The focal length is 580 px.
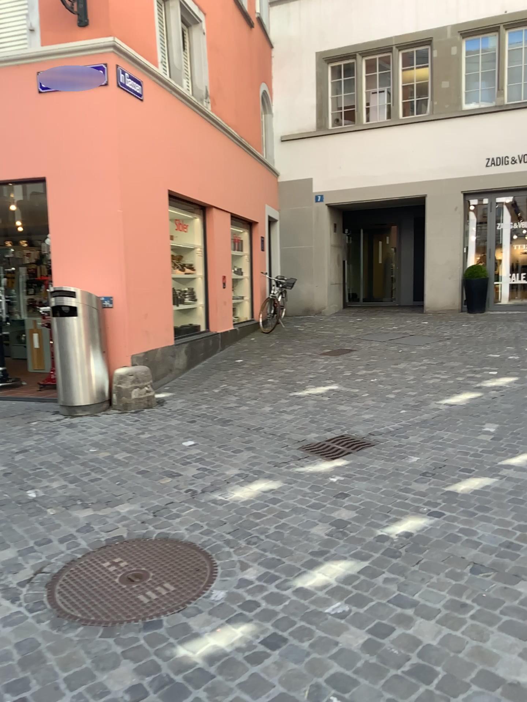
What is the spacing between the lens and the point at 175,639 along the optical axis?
2186 millimetres

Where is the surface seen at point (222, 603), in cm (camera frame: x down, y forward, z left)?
(105, 240, 17)

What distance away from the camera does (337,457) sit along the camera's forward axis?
414 centimetres

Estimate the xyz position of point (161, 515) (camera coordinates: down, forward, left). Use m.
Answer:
(0.95, 3.32, 0.58)

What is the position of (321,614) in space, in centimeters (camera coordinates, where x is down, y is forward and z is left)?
(103, 227, -22)

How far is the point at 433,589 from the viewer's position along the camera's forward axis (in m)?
2.40

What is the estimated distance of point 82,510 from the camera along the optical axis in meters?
3.44

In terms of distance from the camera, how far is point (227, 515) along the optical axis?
3.26 meters

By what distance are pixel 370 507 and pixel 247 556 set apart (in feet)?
2.74

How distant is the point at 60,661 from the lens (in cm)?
210

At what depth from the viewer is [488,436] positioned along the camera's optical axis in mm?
4344

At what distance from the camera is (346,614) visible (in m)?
2.26

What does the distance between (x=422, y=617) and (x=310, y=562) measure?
61 cm

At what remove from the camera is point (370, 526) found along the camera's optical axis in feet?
9.89

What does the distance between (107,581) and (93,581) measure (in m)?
0.06
